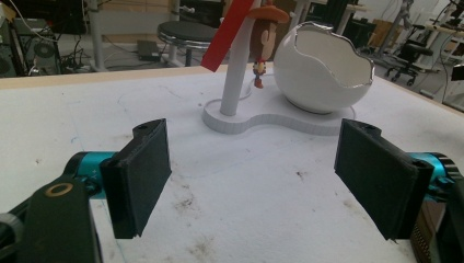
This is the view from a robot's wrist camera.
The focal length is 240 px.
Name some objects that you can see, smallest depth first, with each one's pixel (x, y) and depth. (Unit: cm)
- small hanging figurine: [267, 16]; 21.5 cm
- red plastic strip: [220, 45]; 21.9 cm
- white ceramic bowl: [317, 69]; 27.6 cm
- white plastic stand: [232, 114]; 28.3 cm
- black round stool: [188, 35]; 110.0 cm
- black office chair: [190, 34]; 112.1 cm
- white plastic stand: [97, 64]; 160.2 cm
- white plastic stand: [171, 57]; 210.0 cm
- black round stool: [409, 53]; 341.8 cm

